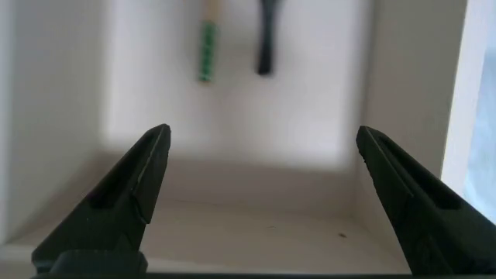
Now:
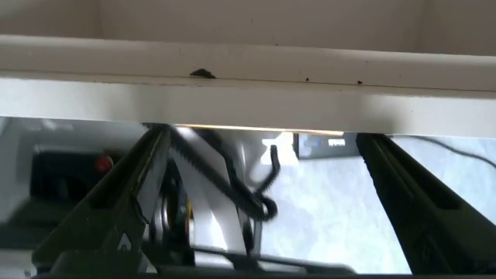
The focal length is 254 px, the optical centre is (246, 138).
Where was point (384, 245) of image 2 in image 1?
out of view
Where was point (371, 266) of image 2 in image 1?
out of view
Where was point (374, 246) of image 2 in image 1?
out of view
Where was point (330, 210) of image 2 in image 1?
out of view
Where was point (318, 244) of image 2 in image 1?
out of view
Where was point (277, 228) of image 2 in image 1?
out of view
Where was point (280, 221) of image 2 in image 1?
out of view
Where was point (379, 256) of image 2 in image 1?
out of view
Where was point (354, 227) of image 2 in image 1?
out of view
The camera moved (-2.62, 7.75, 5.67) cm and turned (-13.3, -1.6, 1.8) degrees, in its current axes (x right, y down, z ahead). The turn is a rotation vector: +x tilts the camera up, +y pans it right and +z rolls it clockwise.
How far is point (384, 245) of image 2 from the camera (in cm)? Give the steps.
Match in image 1: out of view, so can't triangulate
Estimated depth ~ 87.1 cm
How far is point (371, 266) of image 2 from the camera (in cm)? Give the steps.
Match in image 1: out of view, so can't triangulate
Estimated depth ~ 91.5 cm
